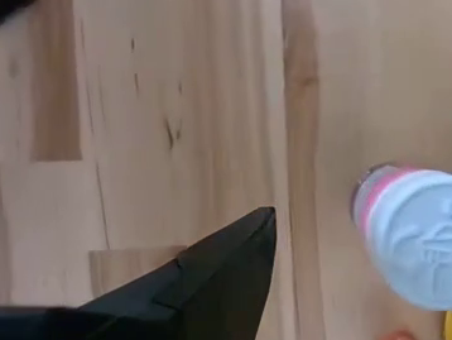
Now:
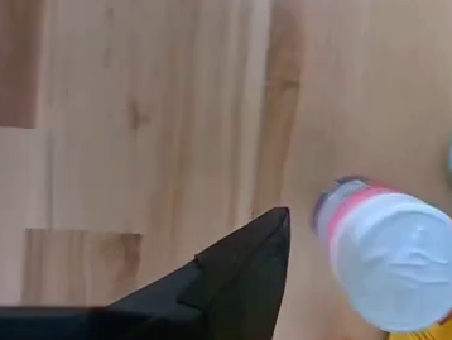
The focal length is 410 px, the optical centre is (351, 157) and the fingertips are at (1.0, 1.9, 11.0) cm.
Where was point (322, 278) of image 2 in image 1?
[369, 268]
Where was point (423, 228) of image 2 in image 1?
out of view
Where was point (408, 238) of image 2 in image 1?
[438, 212]
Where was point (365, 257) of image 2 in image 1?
[395, 238]
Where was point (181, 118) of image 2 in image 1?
[210, 129]
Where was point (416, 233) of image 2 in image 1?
[445, 206]
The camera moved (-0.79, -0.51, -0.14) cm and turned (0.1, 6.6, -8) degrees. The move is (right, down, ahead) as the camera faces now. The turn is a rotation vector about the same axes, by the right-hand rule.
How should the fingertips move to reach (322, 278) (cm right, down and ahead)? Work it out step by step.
Same point in image 1: (369, 268)
Lens distortion: small
Without the rotation = (369, 268) rotated by (-0.1, -6.6, 8) degrees = (306, 267)
Disparity in x = 306 - 322 = -16 px
Pixels from centre = 306 - 351 = -45 px
Depth = (focal length · move right - pixels from centre · move ahead) / disparity = (410 · (-0.79) - (-45) · (-0.14)) / (-16) = (-323.9 - 6.3) / (-16) = -330.2 / (-16) = 20.6 cm
Right of the camera = (x - centre x) · depth / focal length = (322 - 351) · 20.6 / 410 = -1.5 cm
Down from the camera = (y - centre y) · depth / focal length = (278 - 157) · 20.6 / 410 = 6.1 cm
From the fingertips = (right, down, depth) - fingertips = (-1.5, 6.1, 20.6) - (1.0, 1.9, 11.0) = (-2.5, 4.2, 9.6) cm
Between the fingers? no
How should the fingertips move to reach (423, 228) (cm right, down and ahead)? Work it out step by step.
Same point in image 1: out of view, so can't triangulate
Depth by eye ≈ 10.7 cm
Right of the camera = (x - centre x) · depth / focal length = (423 - 351) · 10.7 / 410 = 1.9 cm
Down from the camera = (y - centre y) · depth / focal length = (228 - 157) · 10.7 / 410 = 1.9 cm
From the fingertips = (right, down, depth) - fingertips = (1.9, 1.9, 10.7) - (1.0, 1.9, 11.0) = (0.9, 0.0, -0.3) cm
Between the fingers? yes
